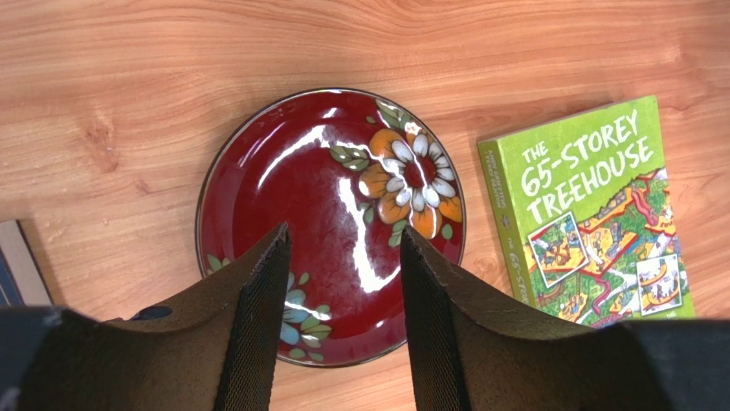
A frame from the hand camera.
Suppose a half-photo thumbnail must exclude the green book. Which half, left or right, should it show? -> left
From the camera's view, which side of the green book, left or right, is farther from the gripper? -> right
